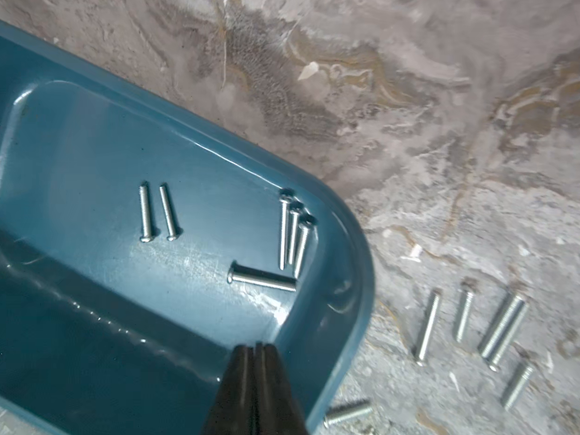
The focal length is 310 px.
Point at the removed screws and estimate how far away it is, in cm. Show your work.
Location: (500, 331)
Edge pixels: (485, 362), (520, 293)
Apparent span = √((520 − 485)² + (362 − 293)²) = 77 px
True span ≈ 4.4 cm
Depth = focal length × true span ÷ apparent span = 310 × 4.4 ÷ 77 = 17.7 cm
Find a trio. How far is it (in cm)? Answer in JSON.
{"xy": [293, 235], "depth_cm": 19.4}
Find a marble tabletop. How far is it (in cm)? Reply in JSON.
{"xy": [506, 50], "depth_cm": 17.0}
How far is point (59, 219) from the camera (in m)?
0.21
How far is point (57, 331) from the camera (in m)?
0.20
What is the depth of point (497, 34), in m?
0.17
